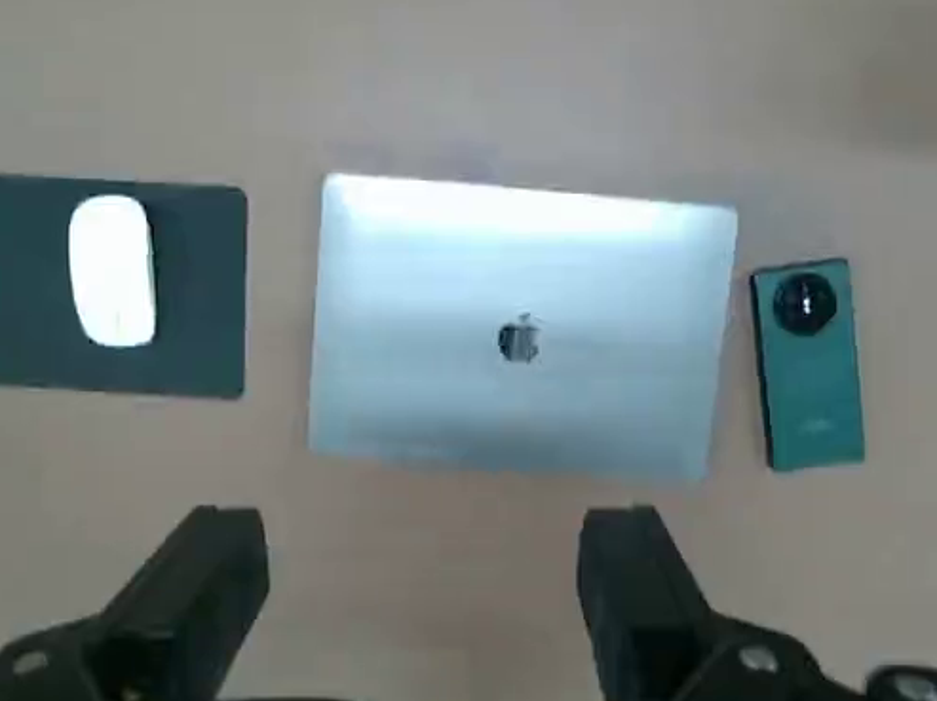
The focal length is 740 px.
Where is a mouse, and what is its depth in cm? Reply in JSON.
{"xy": [109, 228], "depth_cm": 53.2}
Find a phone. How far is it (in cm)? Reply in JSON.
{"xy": [801, 299], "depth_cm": 53.4}
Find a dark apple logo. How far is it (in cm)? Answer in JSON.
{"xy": [517, 337], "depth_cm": 54.8}
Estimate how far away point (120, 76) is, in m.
0.540
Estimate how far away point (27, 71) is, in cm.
54.1
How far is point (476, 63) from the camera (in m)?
0.535
